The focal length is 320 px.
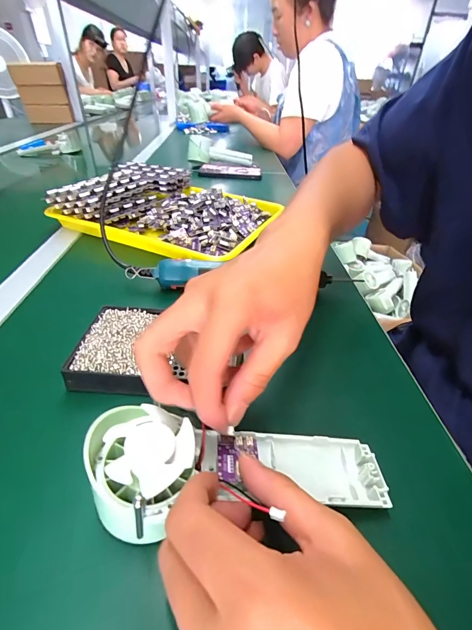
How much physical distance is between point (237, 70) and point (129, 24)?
718 mm

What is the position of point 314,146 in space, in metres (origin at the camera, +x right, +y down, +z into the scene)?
(0.272, -0.587, 1.105)

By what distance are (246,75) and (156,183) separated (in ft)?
6.52

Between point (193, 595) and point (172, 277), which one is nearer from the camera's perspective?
point (193, 595)

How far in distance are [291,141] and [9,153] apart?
33.69 inches

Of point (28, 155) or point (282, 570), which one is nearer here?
point (282, 570)

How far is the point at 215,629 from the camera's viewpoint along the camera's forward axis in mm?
105

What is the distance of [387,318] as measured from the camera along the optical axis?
0.87 m

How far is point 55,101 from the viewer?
1373 mm

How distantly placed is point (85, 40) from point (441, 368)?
2858 millimetres

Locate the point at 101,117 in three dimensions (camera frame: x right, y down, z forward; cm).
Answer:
(-71.8, -105.8, 171.0)

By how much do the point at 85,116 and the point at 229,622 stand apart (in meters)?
2.01

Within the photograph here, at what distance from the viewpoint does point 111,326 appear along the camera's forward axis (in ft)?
0.97

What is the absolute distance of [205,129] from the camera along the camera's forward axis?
1356 mm

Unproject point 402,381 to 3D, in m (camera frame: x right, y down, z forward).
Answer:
(0.152, 0.060, 0.290)

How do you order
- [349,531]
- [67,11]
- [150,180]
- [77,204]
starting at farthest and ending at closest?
[67,11]
[150,180]
[77,204]
[349,531]

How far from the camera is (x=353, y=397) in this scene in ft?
0.96

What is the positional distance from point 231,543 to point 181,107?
1862 millimetres

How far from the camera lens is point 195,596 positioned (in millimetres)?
115

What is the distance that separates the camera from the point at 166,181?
1.893 ft

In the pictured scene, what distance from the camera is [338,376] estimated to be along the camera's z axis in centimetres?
30.8

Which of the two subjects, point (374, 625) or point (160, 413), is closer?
point (374, 625)

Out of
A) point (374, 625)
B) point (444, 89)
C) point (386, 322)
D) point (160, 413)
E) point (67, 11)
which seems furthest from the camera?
point (67, 11)
